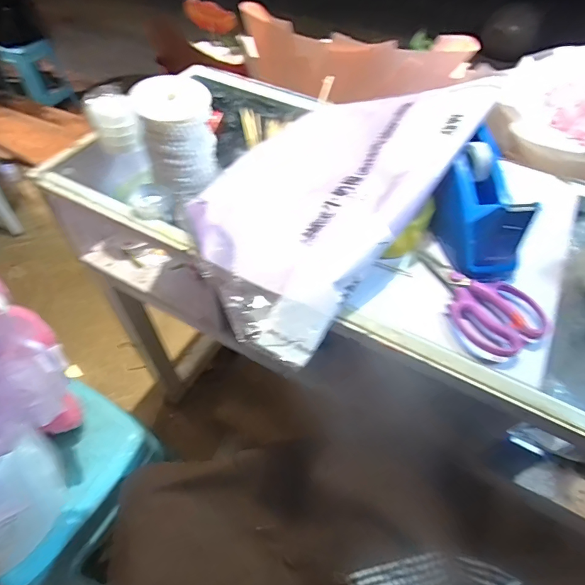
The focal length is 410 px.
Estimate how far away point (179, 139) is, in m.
0.495
